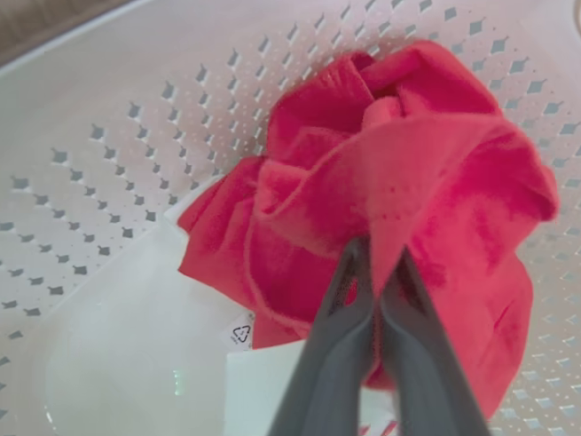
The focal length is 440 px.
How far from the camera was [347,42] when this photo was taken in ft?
0.537

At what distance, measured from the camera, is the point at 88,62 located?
12.2cm

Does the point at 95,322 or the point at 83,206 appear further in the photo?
the point at 95,322

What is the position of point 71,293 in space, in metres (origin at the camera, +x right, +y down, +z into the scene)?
(-0.102, 0.035, 0.234)

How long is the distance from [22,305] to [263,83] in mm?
140

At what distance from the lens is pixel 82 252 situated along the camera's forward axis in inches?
8.50

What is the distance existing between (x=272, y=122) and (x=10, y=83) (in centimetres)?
9.8

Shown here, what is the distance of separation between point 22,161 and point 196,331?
5.33 inches

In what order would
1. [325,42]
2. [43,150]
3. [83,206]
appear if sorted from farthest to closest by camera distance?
[83,206] → [325,42] → [43,150]

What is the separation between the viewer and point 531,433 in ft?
0.594

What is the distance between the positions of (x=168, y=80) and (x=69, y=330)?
0.143 meters

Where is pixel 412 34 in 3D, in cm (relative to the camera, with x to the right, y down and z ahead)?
(4.6, -7.1, 16.0)

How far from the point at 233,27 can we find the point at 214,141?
7.1 centimetres

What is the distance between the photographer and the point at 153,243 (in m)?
0.247

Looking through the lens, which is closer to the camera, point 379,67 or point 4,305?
point 379,67

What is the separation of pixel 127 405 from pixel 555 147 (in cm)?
22.7

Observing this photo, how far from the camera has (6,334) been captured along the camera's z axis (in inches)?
8.46

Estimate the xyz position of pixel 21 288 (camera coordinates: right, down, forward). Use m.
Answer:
(-0.107, 0.028, 0.202)

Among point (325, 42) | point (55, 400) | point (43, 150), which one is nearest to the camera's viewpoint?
point (43, 150)

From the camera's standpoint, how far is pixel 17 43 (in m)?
0.105

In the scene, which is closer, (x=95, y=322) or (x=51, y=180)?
(x=51, y=180)

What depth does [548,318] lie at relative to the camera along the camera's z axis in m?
0.188

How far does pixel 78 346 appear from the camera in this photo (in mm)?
232
